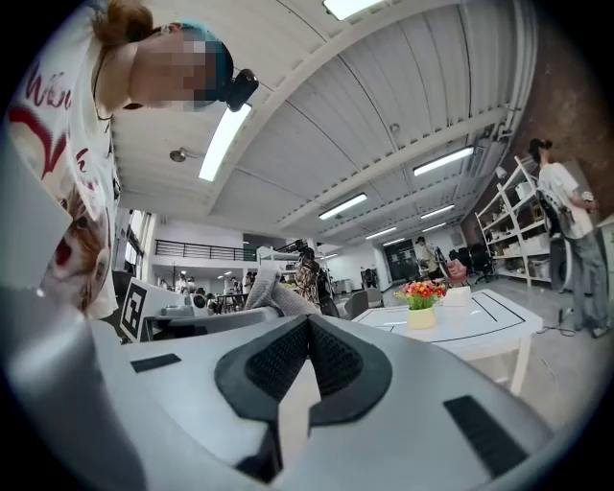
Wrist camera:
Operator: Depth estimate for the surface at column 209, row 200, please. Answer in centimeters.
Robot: 245.8 cm
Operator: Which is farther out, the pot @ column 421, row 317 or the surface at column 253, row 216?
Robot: the surface at column 253, row 216
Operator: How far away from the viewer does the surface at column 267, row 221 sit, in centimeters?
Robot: 411.0 cm
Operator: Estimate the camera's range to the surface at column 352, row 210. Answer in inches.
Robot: 167.0 in
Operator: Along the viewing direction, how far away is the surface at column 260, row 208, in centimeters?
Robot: 342.8 cm
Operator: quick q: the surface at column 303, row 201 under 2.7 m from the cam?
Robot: nope
